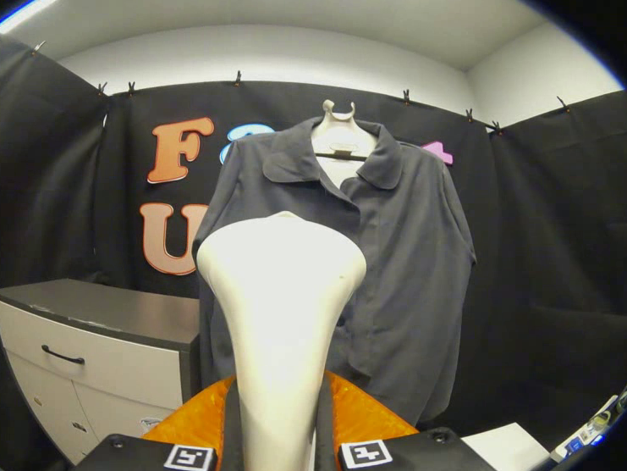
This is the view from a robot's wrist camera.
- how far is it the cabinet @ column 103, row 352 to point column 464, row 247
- around 671 millimeters
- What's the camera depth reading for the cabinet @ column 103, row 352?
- around 347 millimeters
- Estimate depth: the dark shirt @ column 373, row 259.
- around 439 millimeters
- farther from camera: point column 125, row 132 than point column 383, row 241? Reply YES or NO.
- YES
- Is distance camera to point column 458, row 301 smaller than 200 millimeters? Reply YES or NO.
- NO
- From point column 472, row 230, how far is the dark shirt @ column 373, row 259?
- around 982 millimeters
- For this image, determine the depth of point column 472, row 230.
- around 1161 millimeters
